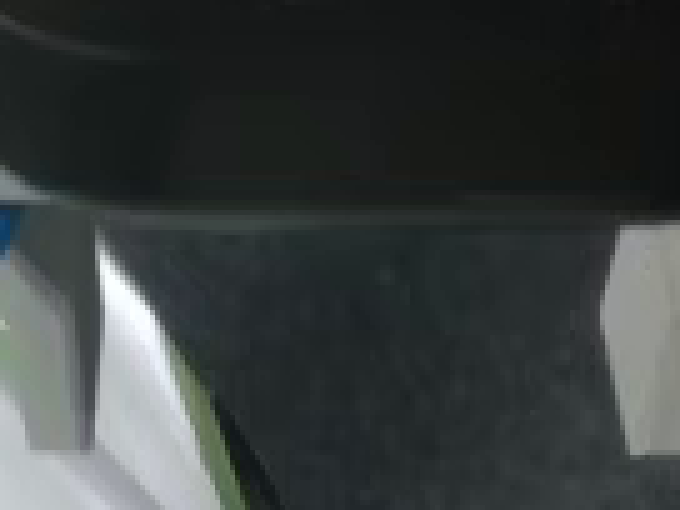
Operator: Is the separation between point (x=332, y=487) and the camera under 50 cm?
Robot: no
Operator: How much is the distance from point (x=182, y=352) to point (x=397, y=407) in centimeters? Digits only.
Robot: 13.6
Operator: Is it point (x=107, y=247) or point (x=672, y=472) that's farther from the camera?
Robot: point (x=107, y=247)
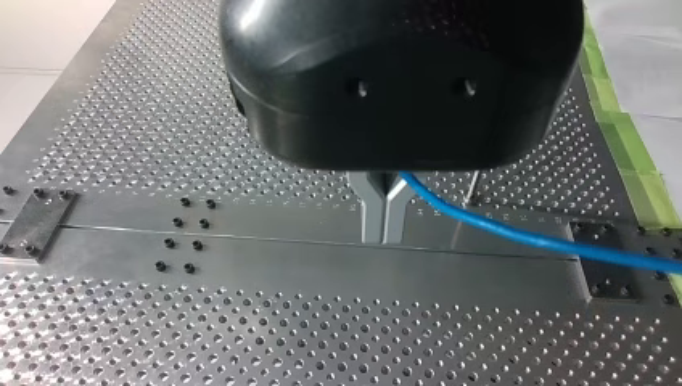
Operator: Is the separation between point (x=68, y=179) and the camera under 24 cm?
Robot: no
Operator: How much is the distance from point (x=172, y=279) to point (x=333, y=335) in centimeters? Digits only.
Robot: 17.8
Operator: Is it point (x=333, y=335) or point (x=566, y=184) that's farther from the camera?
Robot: point (x=566, y=184)
